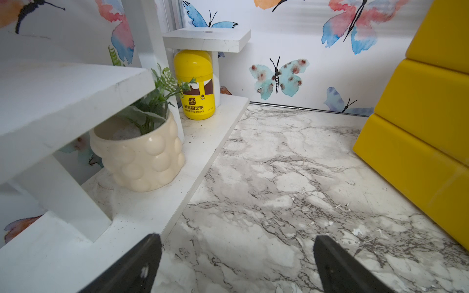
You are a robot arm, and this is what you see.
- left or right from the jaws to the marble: right
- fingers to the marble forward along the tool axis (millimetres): 139
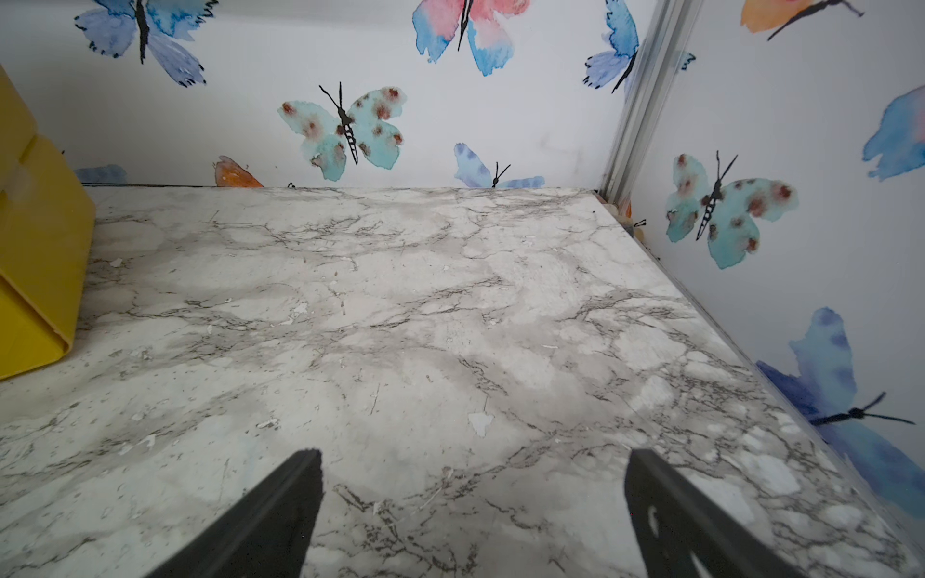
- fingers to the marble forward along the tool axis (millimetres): 143
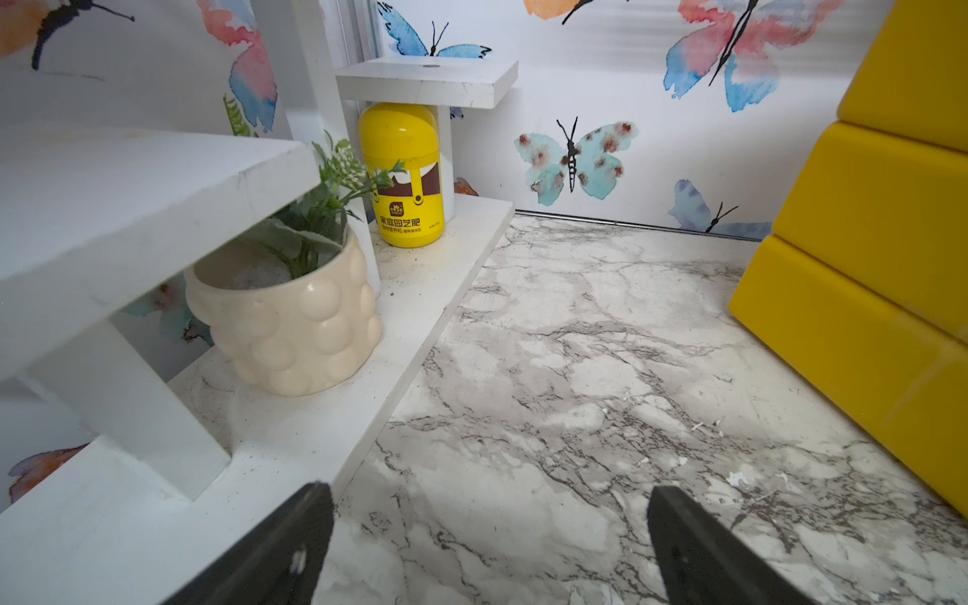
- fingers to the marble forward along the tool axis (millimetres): 139
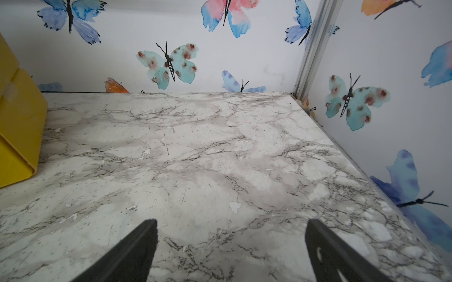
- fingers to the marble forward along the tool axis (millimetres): 144
